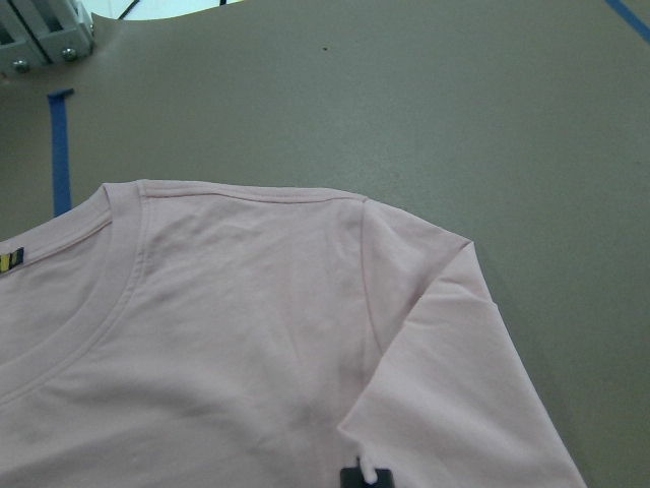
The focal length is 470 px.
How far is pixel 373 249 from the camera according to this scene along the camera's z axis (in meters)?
0.248

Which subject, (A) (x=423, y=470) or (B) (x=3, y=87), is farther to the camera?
(B) (x=3, y=87)

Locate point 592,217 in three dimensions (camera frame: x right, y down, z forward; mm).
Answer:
(145, -14, 256)

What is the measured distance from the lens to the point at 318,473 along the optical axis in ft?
0.652

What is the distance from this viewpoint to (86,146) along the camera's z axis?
29.7 centimetres

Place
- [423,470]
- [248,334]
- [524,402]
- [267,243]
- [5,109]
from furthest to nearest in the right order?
[5,109] → [267,243] → [248,334] → [524,402] → [423,470]

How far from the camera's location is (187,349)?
0.228 metres

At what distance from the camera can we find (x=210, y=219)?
265 millimetres

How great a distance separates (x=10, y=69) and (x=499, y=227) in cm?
34.0

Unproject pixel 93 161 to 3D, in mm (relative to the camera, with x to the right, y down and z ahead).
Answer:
(-144, -50, 291)

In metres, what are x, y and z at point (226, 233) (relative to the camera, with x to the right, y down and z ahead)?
(-0.055, -0.005, 0.259)

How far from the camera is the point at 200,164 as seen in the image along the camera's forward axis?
0.940ft

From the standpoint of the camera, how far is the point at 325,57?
1.082 ft

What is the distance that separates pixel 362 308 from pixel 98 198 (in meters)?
0.168

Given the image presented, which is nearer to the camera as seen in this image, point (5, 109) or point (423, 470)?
point (423, 470)

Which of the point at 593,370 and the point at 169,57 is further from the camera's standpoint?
the point at 169,57

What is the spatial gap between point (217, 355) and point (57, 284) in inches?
3.89

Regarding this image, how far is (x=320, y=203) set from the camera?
0.868 feet

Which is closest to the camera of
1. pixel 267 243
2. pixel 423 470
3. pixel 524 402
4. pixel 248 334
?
pixel 423 470

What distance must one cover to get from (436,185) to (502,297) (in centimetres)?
7.4

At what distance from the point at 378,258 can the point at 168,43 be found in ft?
0.762

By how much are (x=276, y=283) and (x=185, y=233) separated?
61 millimetres

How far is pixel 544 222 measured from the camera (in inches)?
10.06
